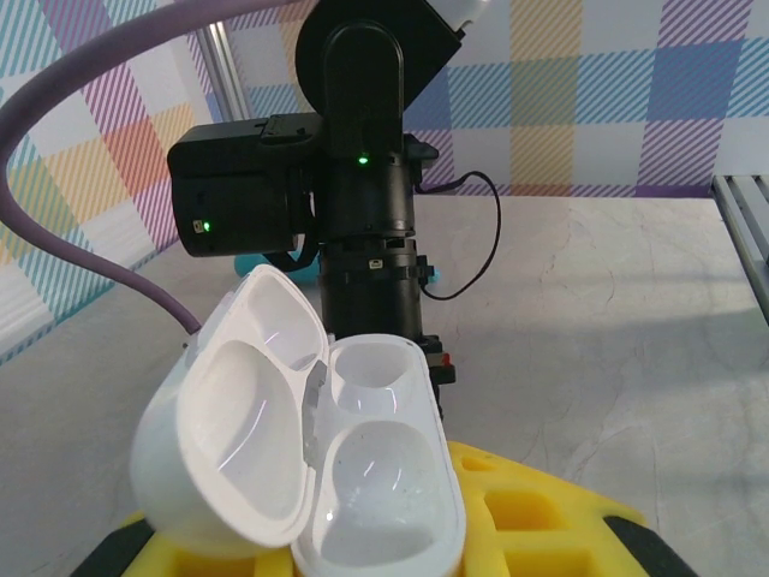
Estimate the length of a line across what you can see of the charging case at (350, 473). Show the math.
Actual size ≈ 4.1 cm
Opposite edges: (168, 376), (464, 534)
Size in pixels = sqrt((464 - 168)^2 + (534 - 376)^2) = 336 px
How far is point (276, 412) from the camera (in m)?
0.068
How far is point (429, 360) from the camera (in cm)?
23.2
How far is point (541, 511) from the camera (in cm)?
6.7
